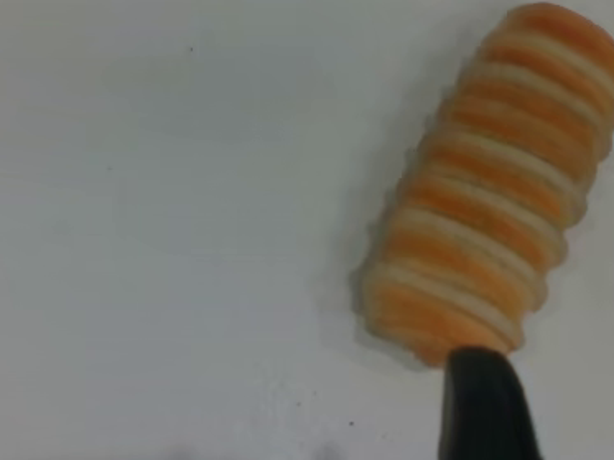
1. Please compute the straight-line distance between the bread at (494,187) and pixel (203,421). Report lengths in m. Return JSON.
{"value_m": 0.118}
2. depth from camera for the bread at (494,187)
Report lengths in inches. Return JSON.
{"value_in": 12.2}
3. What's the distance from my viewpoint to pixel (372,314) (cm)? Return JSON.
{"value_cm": 31.8}
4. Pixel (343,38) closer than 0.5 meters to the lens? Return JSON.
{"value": true}
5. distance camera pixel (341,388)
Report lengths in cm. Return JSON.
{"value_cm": 33.2}
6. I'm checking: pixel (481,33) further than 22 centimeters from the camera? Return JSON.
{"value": true}
